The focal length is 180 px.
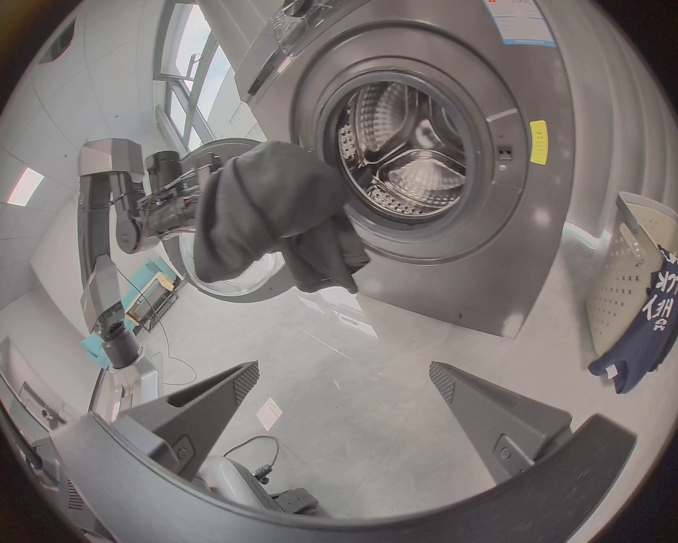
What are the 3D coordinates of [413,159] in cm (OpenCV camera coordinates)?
(23.5, -35.5, 50.5)

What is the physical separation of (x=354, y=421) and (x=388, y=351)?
0.227 meters

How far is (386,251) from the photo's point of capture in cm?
45.6

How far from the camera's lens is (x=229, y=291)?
457 mm

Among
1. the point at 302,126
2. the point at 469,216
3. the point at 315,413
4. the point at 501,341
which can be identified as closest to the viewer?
the point at 469,216

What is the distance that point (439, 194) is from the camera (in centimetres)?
53.3

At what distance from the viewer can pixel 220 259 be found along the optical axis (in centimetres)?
14.7

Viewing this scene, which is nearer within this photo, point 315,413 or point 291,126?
point 291,126

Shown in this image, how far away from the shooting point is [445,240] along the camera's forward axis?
1.067ft

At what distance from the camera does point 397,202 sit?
61.7cm

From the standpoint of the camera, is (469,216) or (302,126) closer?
(469,216)

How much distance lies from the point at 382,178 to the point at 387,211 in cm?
27.4

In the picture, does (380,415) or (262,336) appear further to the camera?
(262,336)

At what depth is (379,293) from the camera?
0.626 meters

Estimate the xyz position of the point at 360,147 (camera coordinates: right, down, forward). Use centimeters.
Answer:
(7.5, -45.1, 59.1)

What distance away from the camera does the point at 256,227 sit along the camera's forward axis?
0.150 m

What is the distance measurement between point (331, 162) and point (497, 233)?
14.33 inches

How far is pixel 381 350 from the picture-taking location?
53.7cm

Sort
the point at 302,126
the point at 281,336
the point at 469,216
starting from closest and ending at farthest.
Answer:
the point at 469,216
the point at 302,126
the point at 281,336

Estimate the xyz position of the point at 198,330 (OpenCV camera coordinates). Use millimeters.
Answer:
(-1037, 437, 1110)

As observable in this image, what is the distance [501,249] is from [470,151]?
17.0cm

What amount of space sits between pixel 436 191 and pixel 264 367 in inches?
35.89

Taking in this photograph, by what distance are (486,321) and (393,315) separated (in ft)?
0.982
